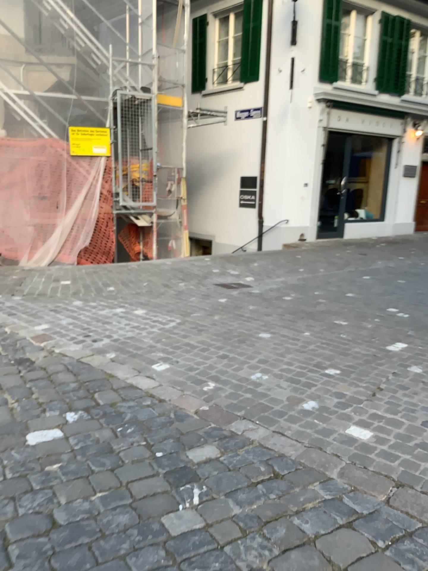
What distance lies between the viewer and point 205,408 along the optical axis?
2695 mm

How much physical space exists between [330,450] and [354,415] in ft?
1.33

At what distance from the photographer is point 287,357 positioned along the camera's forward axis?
349cm

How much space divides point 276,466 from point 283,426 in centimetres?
37

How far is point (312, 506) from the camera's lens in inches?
73.4

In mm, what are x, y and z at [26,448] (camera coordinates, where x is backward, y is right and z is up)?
(-2219, -865, -785)

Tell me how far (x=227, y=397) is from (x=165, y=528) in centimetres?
118

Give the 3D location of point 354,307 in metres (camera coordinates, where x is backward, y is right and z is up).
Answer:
(-4.93, 1.46, -0.29)

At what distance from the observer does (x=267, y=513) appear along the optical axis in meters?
1.81

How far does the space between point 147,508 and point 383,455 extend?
112 cm

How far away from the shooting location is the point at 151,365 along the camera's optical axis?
10.8ft

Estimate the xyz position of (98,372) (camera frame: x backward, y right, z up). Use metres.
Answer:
(-3.16, -0.76, -0.62)

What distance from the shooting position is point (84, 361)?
334 centimetres

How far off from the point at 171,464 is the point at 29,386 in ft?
3.97

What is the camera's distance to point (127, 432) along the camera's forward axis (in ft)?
7.89

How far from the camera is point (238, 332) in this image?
407cm

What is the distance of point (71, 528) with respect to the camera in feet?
5.56

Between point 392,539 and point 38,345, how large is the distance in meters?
2.78
